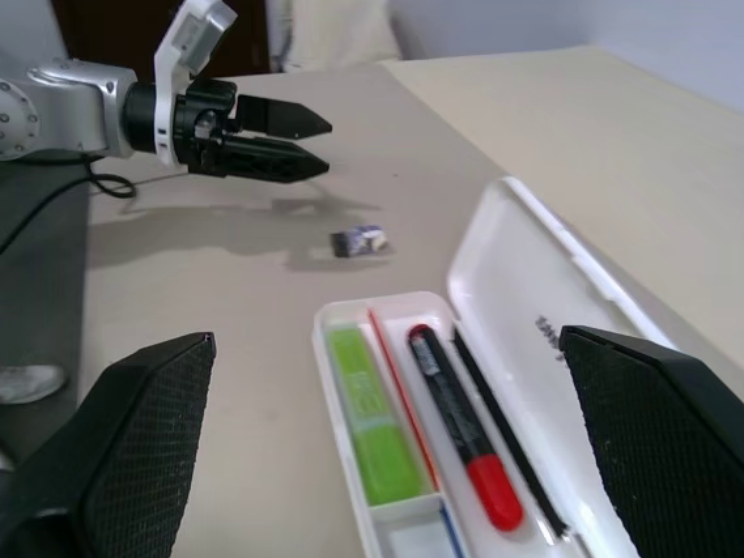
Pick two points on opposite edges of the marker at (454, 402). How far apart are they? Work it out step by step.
Physical size: about 12.3 cm
Edge pixels: (419, 326), (513, 530)
Apparent size = sqrt((513 - 419)^2 + (530 - 326)^2) = 225 px
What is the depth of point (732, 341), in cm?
33.5
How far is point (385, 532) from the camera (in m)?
0.232
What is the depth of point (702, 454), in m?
0.063
